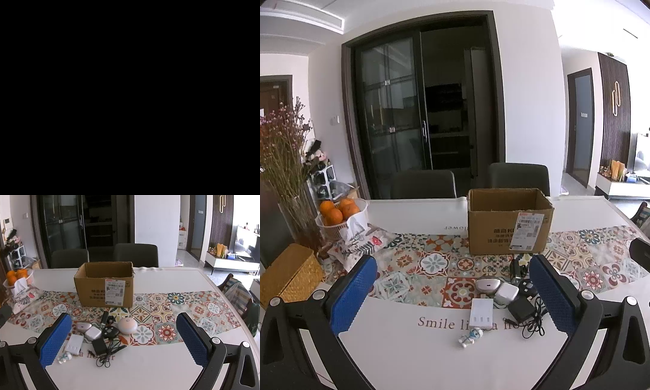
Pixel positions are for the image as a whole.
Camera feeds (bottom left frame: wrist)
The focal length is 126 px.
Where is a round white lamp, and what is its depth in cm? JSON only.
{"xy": [127, 326], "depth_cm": 41.4}
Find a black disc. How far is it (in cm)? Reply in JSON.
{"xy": [110, 330], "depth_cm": 40.2}
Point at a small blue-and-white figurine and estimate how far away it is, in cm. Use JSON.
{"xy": [65, 357], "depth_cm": 30.4}
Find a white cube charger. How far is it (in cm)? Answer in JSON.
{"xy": [92, 333], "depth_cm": 39.0}
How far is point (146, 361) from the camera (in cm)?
32.2
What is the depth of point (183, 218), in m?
3.329
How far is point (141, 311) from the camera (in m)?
0.516
